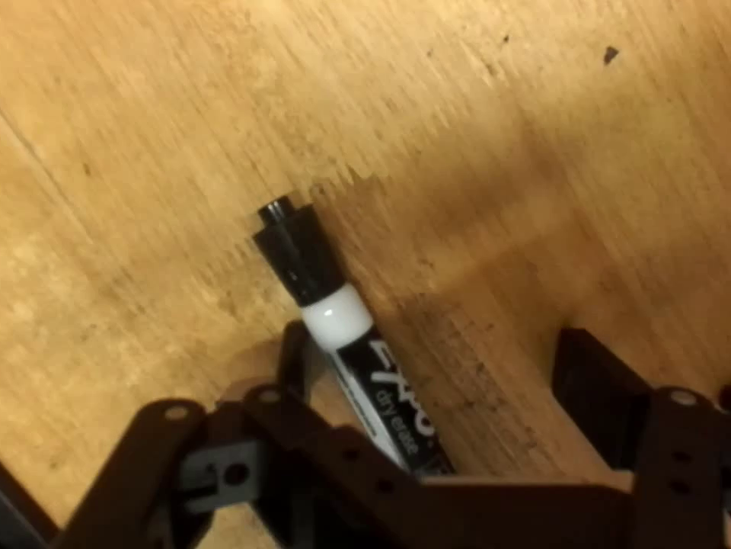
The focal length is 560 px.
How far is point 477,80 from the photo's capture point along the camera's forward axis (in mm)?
151

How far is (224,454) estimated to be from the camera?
110 millimetres

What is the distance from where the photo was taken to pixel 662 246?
0.533ft

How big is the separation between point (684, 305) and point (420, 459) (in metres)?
0.09

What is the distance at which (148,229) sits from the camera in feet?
0.50

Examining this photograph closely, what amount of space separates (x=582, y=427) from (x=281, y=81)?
4.73 inches

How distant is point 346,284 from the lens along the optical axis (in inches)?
5.91

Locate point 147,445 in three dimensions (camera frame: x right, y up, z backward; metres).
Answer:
(-0.040, -0.031, -0.100)

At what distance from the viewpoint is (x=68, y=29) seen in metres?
0.14

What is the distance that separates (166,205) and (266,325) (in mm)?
44

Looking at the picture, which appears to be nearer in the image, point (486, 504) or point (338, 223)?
point (486, 504)

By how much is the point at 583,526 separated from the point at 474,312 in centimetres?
8.1

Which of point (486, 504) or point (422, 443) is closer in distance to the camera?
point (486, 504)

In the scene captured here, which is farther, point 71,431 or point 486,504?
point 71,431

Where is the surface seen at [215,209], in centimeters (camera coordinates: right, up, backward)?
(-4.2, 1.8, -15.4)

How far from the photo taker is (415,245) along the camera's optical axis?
0.520ft

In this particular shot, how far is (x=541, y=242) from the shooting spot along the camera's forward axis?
16.0 centimetres

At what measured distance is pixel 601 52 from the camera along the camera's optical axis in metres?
0.15

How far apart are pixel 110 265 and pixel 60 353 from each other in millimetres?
31

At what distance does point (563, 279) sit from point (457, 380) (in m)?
0.04

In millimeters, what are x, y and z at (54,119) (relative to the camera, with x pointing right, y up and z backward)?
(-84, 42, -147)
